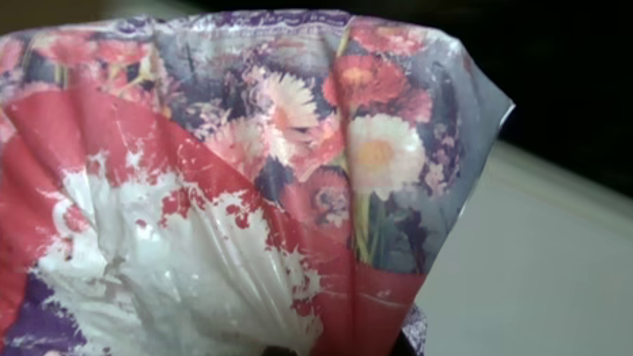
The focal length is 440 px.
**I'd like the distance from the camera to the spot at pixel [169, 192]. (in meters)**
Approx. 0.095 m

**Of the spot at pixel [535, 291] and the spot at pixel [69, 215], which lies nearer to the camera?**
The spot at pixel [69, 215]

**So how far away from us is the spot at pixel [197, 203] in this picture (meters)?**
Approx. 0.093 m

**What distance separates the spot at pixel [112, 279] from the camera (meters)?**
Approx. 0.099 m

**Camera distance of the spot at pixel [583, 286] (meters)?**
Approx. 0.510 m

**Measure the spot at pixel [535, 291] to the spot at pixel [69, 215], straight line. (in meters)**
Approx. 0.558 m

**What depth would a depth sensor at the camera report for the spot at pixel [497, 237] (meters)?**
Approx. 0.531 m

